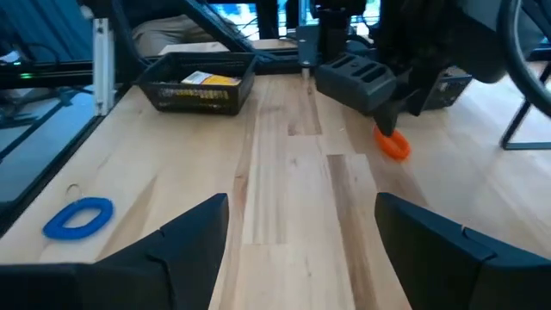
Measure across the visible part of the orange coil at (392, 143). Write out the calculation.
True size ≈ 5.4 cm
Edge pixels: (375, 126), (406, 157)
Size in the image = sqrt((406 - 375)^2 + (157 - 126)^2) = 44 px
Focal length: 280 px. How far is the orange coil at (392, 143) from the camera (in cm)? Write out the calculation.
Depth = focal length * true size / size in the image = 280 * 5.4 / 44 = 34.4 cm
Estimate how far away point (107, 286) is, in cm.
4.1
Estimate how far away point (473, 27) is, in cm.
18.5
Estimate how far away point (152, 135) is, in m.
0.374
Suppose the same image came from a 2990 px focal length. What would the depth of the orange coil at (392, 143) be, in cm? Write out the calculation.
Depth = focal length * true size / size in the image = 2990 * 5.4 / 44 = 367.0 cm
